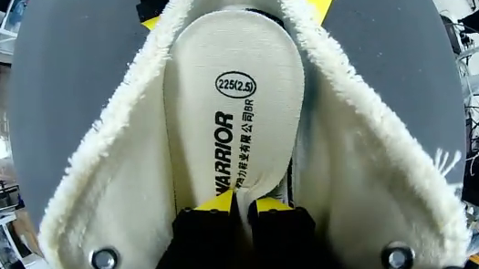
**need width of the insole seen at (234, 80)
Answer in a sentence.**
To grasp the insole seen at (234, 80), the gripper must open about 6.1 centimeters.

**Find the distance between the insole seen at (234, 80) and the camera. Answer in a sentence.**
The z-distance from the camera to the insole seen at (234, 80) is 8.0 centimeters.

